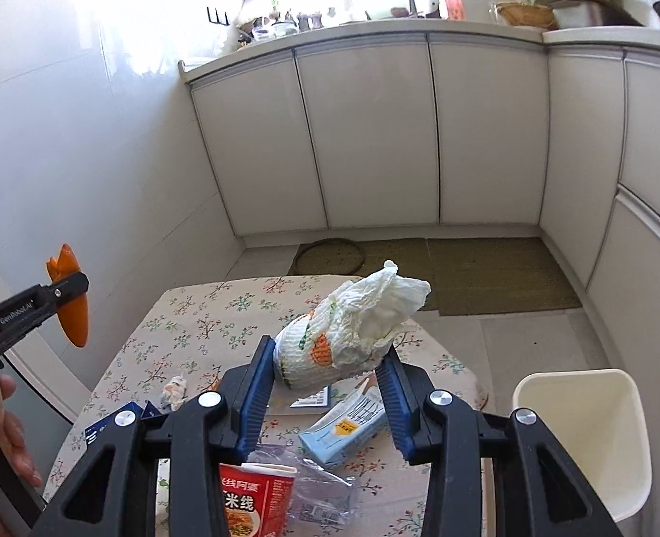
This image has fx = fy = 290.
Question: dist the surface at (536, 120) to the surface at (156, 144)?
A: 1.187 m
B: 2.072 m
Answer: A: 1.187 m

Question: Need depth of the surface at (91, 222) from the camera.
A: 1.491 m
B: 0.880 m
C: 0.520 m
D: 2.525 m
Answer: C: 0.520 m

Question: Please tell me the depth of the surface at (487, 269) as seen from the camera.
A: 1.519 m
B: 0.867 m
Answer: B: 0.867 m

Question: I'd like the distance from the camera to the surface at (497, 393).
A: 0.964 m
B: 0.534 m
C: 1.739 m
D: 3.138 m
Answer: B: 0.534 m

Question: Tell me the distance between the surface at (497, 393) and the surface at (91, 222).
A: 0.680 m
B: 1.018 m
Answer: B: 1.018 m

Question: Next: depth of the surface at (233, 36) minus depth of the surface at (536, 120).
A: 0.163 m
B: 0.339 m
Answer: B: 0.339 m

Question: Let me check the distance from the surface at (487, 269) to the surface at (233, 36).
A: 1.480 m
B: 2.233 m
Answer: A: 1.480 m

